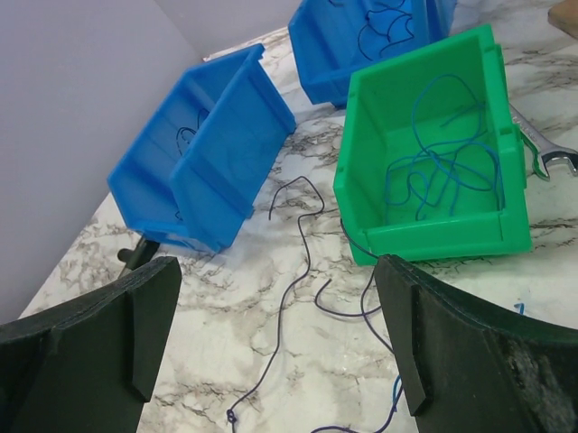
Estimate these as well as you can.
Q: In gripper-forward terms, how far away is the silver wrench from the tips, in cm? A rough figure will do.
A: 13
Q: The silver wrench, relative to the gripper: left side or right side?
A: right
